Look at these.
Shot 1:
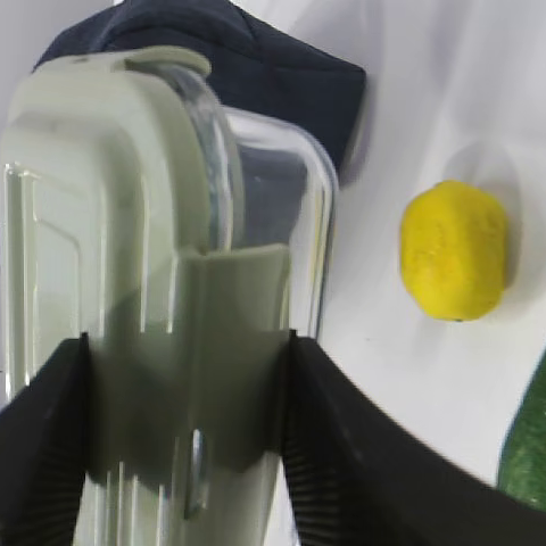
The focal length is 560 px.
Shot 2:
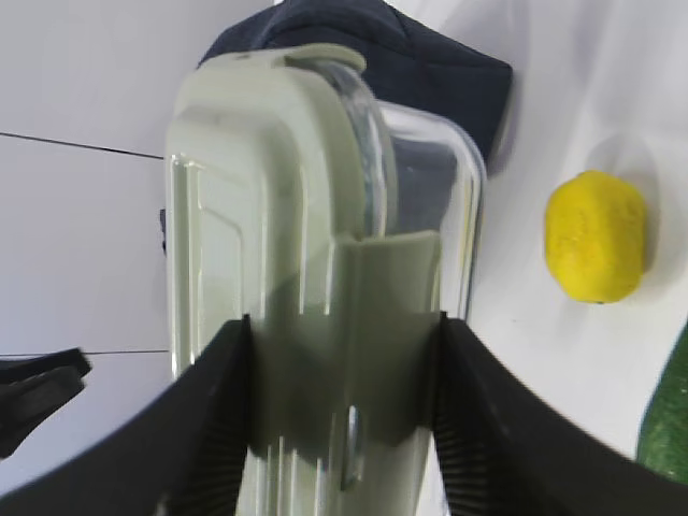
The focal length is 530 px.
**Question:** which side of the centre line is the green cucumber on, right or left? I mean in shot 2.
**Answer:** right

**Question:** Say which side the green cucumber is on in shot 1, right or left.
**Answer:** right

